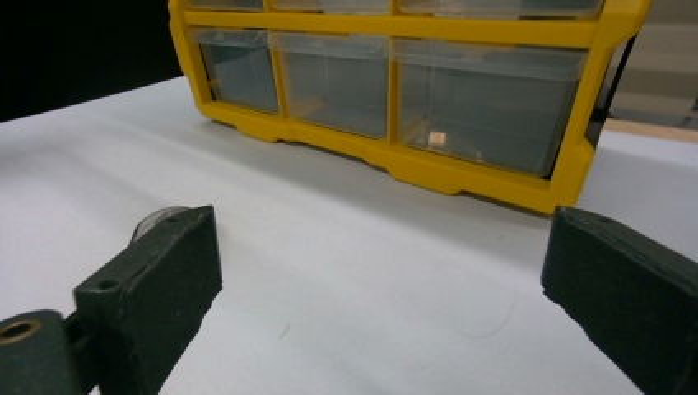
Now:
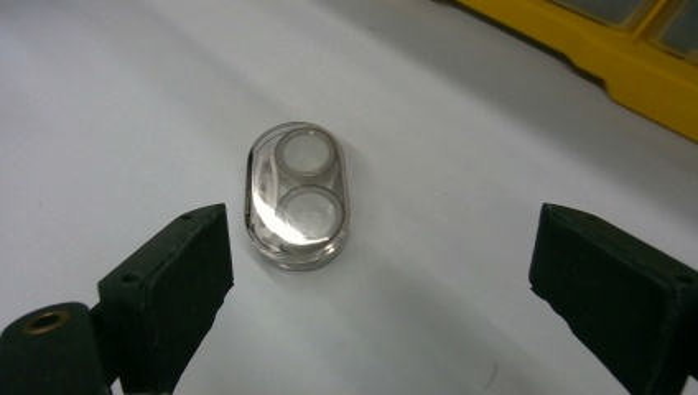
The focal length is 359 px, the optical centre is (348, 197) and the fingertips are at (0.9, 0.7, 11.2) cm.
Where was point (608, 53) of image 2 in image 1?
[379, 152]
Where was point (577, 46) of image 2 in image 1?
[364, 152]
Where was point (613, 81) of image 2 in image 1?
[390, 168]
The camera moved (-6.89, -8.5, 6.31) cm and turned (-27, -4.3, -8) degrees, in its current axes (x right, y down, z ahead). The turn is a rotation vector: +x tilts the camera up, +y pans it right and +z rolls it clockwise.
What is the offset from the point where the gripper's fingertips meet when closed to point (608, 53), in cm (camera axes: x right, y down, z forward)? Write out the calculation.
Same point in image 1: (379, 152)
Lens distortion: small
With the camera's turn undone = (379, 152) rotated by (27, 4.3, 8) degrees = (437, -39)
Disparity in x = 437 - 608 = -171 px
Pixels from centre = 437 - 348 = 89 px
Depth = (focal length * move right - pixels from centre * move ahead) / disparity = (359 * (-6.89) - 89 * 6.31) / (-171) = (-2473.51 - 561.59) / (-171) = -3035.1 / (-171) = 17.7 cm
Right of the camera ~ 13.0 cm
Down from the camera ~ -7.2 cm
From the fingertips = (right, down, depth) - fingertips = (13.0, -7.2, 17.7) - (0.9, 0.7, 11.2) = (12.1, -7.9, 6.5) cm
Would closing now pinch that exact spot? no
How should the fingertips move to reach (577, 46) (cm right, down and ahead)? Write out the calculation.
Same point in image 1: (364, 152)
Lens distortion: small
With the camera's turn undone = (364, 152) rotated by (27, 4.3, 8) degrees = (418, -41)
Disparity in x = 418 - 577 = -159 px
Pixels from centre = 418 - 348 = 70 px
Depth = (focal length * move right - pixels from centre * move ahead) / disparity = (359 * (-6.89) - 70 * 6.31) / (-159) = (-2473.51 - 441.7) / (-159) = -2915.21 / (-159) = 18.3 cm
Right of the camera = (x - centre x) * depth / focal length = (577 - 348) * 18.3 / 359 = 11.7 cm
Down from the camera = (y - centre y) * depth / focal length = (46 - 197) * 18.3 / 359 = -7.7 cm
From the fingertips = (right, down, depth) - fingertips = (11.7, -7.7, 18.3) - (0.9, 0.7, 11.2) = (10.8, -8.4, 7.1) cm
Would closing now pinch that exact spot? no
